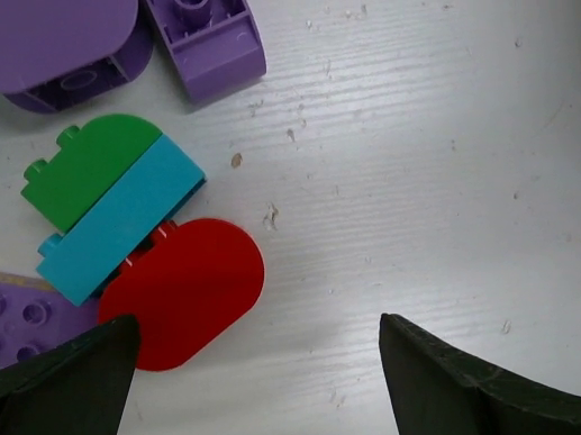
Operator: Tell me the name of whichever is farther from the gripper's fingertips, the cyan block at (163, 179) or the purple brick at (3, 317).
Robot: purple brick
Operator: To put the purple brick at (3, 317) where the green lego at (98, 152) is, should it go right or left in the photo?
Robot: right
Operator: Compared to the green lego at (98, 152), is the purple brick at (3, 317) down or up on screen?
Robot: down
